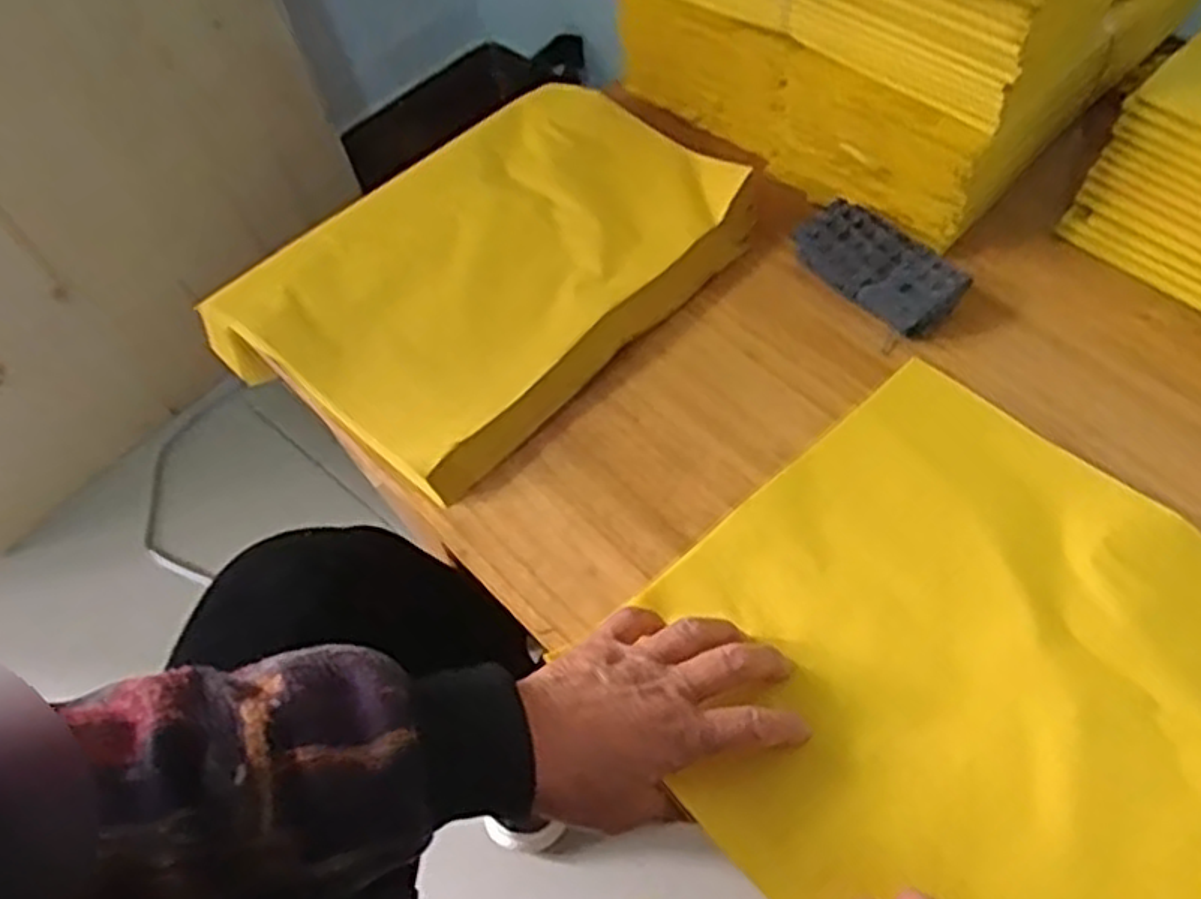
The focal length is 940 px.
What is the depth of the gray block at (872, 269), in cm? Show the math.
Edge pixels: (807, 218), (950, 315)
Physical size ~ 10.9 cm
Apparent size = sqrt((950 - 807)**2 + (315 - 218)**2) = 173 px
Distance from the camera = focal length * physical size / apparent size = 940 * 10.9 / 173 = 59.2 cm
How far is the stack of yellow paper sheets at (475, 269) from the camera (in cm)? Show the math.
Edge pixels: (205, 332), (748, 169)
Physical size ~ 37.4 cm
Apparent size = sqrt((748 - 205)**2 + (332 - 169)**2) = 567 px
Distance from the camera = focal length * physical size / apparent size = 940 * 37.4 / 567 = 62.0 cm
